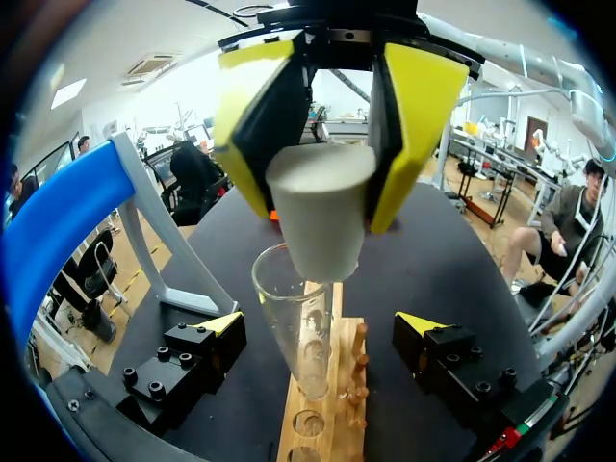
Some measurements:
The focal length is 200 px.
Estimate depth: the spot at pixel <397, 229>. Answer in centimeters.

about 41.1 centimeters

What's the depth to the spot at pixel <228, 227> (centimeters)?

about 44.8 centimeters

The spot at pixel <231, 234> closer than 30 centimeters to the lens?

no

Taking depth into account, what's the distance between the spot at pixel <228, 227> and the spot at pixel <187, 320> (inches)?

about 9.9 inches

